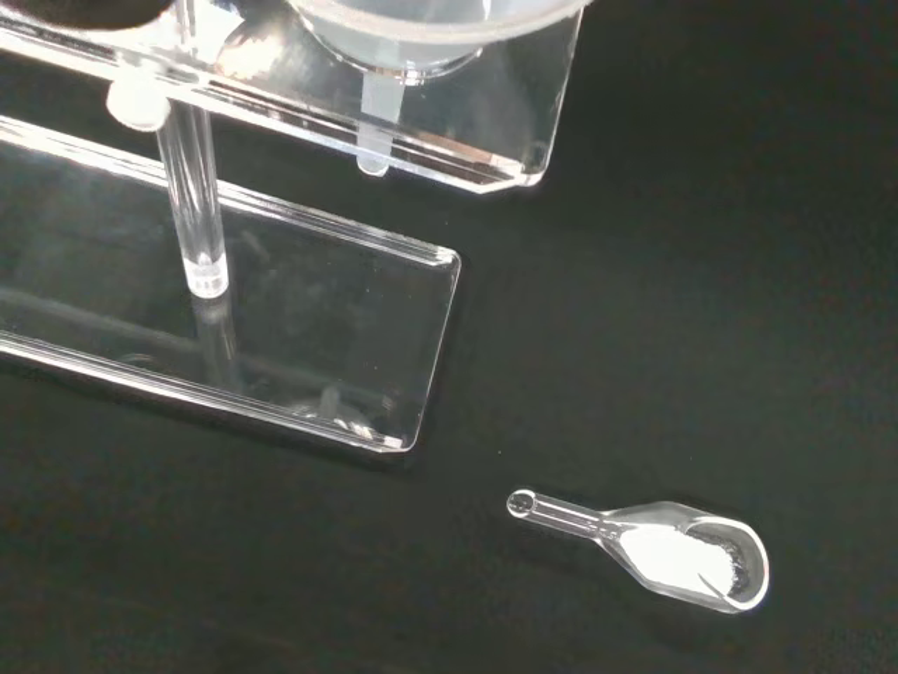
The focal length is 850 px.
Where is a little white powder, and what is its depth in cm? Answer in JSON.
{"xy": [671, 558], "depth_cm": 34.3}
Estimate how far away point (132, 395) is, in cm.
33.3
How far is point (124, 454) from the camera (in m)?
0.324
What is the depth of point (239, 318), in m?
0.353
